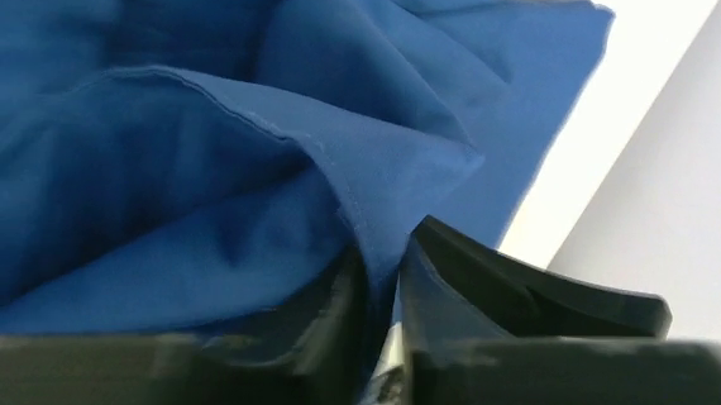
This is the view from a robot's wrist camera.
* **forward gap from the fingertips along the approach axis to the cloth at (344, 127):** 1.6 cm.
* **required lateral move for the cloth at (344, 127):** Left.
